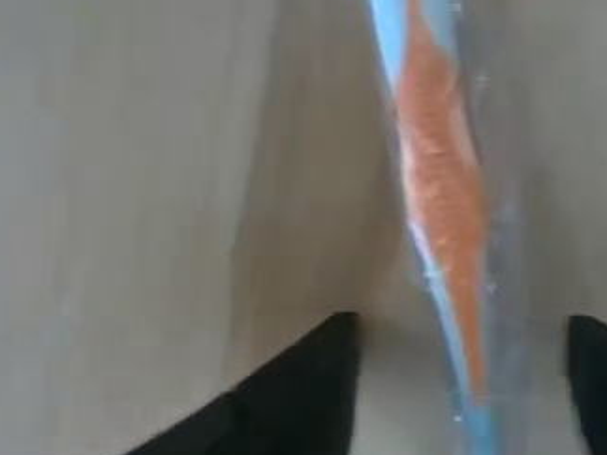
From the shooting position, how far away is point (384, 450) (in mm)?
108

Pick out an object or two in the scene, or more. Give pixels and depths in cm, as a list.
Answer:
- wrapped orange toothbrush (438, 217): 9.0 cm

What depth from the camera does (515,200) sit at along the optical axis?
10.0 centimetres

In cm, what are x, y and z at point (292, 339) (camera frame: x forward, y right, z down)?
(10.5, -0.2, 1.9)

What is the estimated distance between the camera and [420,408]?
0.11 metres

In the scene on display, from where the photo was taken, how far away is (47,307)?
0.11 meters

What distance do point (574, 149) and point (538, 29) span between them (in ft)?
0.07

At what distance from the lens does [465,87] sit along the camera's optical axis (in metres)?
0.10

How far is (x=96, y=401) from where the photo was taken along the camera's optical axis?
10.9 cm

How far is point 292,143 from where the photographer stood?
10.0cm

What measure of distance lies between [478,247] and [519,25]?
37 mm

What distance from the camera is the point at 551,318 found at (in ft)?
0.34

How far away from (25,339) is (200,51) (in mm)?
55

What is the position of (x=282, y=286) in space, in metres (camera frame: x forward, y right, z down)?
(0.104, -0.003, 0.010)

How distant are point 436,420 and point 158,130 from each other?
68 millimetres
